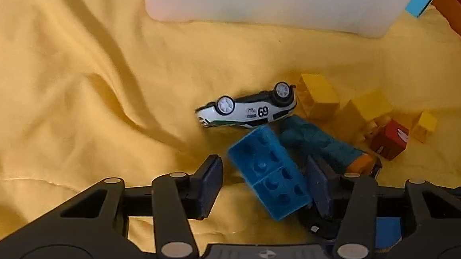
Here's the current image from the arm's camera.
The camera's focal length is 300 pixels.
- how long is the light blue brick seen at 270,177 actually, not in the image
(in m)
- around 0.047 m
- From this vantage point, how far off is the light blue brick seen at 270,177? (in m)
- around 0.148 m
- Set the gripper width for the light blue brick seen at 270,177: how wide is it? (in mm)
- around 26 mm
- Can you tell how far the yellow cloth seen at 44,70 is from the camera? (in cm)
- around 16.0 cm
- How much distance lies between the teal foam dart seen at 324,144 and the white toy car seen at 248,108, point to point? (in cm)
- around 4.8 cm
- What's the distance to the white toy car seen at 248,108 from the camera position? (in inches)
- around 6.8 in
